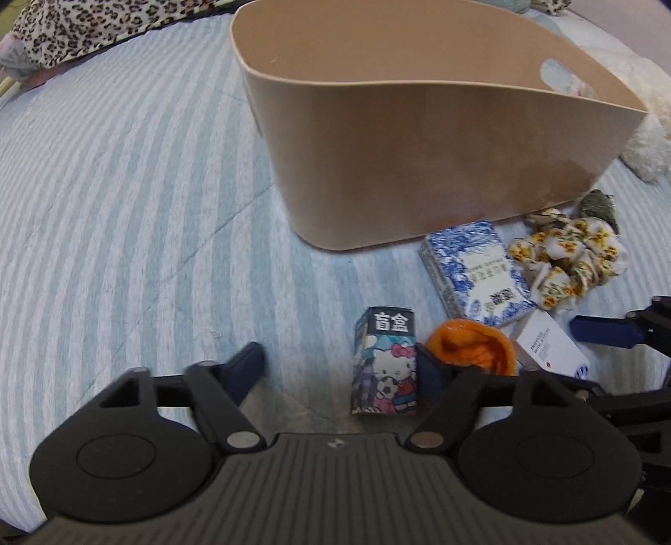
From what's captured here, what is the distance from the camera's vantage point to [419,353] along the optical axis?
0.128 metres

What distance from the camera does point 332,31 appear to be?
0.214 meters

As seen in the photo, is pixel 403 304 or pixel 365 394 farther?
pixel 403 304

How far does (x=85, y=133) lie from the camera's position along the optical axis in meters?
0.247

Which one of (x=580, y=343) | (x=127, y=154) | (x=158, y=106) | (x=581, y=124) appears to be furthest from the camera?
(x=158, y=106)

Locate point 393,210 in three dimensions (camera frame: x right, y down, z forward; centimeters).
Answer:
(2.8, -3.2, 15.4)

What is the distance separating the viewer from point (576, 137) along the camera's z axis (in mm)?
123

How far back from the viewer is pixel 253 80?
0.093 metres

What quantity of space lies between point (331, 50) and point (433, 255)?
0.209 meters

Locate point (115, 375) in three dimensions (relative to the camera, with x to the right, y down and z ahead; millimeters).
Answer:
(-130, 60, 143)

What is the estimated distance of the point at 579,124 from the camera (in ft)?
0.371

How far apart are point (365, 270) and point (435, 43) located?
0.250 meters

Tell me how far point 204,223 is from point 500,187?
7.29 inches

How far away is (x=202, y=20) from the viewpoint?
1.385 feet

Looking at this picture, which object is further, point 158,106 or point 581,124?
point 158,106

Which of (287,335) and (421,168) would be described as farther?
(287,335)

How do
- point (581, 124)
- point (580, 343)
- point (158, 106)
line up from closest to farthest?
point (581, 124), point (580, 343), point (158, 106)

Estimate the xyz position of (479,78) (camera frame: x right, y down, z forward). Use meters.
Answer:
(0.162, -0.222, 0.278)

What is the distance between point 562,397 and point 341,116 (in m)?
0.112

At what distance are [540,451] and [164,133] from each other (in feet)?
1.077

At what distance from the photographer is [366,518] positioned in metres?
0.039

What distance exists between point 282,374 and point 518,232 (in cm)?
18.6

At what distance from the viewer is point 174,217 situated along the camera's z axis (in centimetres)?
19.5
